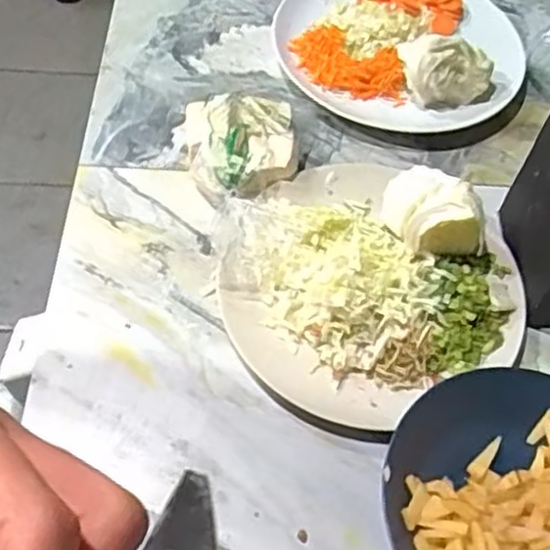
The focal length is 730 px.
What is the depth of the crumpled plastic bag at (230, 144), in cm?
68.0
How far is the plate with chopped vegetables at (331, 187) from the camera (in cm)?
59.4
